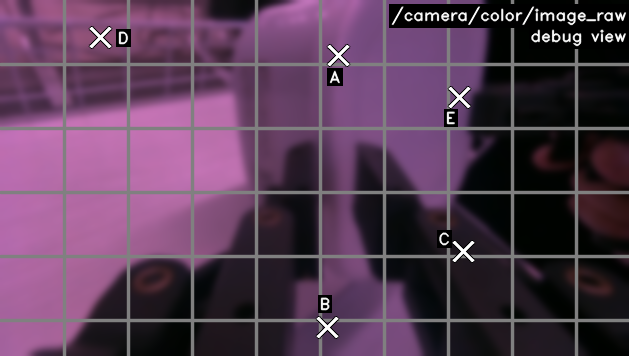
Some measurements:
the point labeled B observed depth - 358 millimeters.
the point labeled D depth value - 1575 millimeters.
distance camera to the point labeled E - 178 millimeters.
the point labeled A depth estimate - 111 millimeters.
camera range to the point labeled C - 65 millimeters.
